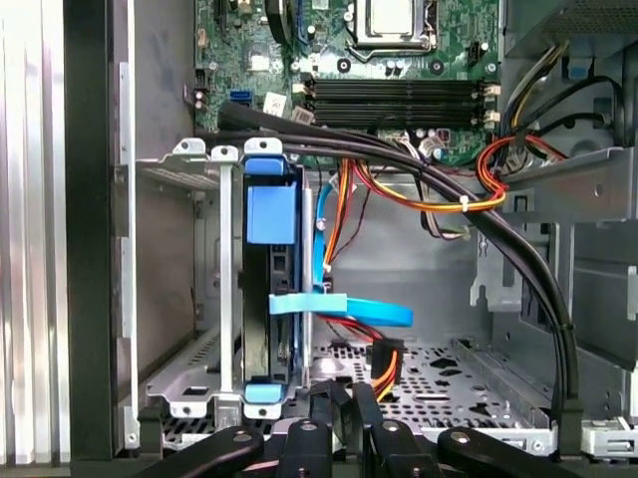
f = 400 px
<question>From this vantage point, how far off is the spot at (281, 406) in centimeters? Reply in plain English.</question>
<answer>The range from the camera to the spot at (281, 406) is 18.7cm.</answer>
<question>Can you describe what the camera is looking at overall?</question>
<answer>The camera looks into an open metal computer case with a green circuit board at the top and black cables running down the right side. A drive with blue plastic parts sits upright in a metal bay left of centre, with bright blue flat cables beside it. A black gripper reaches in from the bottom.</answer>
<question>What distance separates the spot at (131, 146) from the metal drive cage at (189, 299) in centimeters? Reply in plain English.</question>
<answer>The real-world distance between the spot at (131, 146) and the metal drive cage at (189, 299) is approximately 17.0cm.</answer>
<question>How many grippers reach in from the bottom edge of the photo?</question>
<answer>One black gripper reaches in from the bottom edge.</answer>
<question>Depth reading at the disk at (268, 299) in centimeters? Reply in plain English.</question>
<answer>The estimated depth of the disk at (268, 299) from the camera is 18.7cm.</answer>
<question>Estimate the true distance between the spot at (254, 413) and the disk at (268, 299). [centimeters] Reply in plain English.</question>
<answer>Between the spot at (254, 413) and the disk at (268, 299), the distance is 5.4cm.</answer>
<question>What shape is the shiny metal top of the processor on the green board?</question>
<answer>It is roughly square, though the top edge of the photo cuts it off.</answer>
